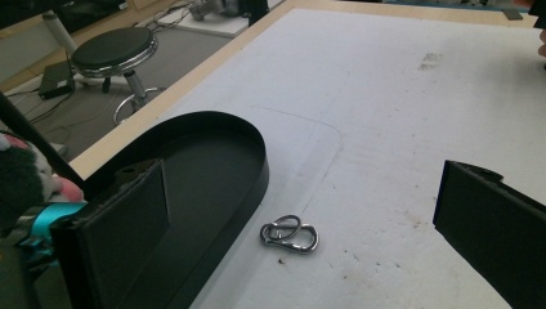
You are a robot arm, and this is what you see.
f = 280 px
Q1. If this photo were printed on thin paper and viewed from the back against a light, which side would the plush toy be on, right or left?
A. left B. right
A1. B. right

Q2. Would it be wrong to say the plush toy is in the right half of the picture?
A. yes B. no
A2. A. yes

